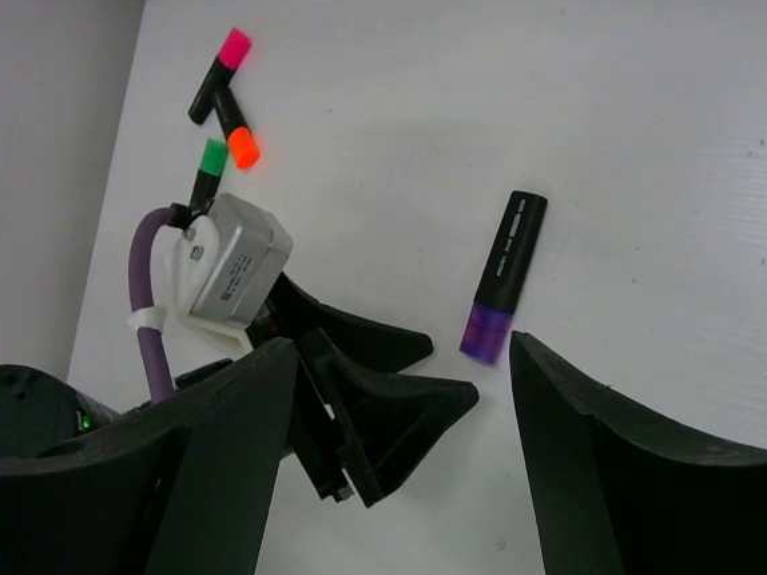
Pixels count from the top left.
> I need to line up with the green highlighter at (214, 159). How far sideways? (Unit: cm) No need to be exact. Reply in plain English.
Taken left-right from the claw, the green highlighter at (214, 159) is located 19cm left.
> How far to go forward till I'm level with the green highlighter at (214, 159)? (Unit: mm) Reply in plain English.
The green highlighter at (214, 159) lies ahead of the gripper tips, along the gripper axis, by 335mm.
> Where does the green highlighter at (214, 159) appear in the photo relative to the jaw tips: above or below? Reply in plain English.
In the photo, the green highlighter at (214, 159) is above the jaw tips.
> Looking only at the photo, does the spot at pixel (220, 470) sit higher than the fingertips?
No.
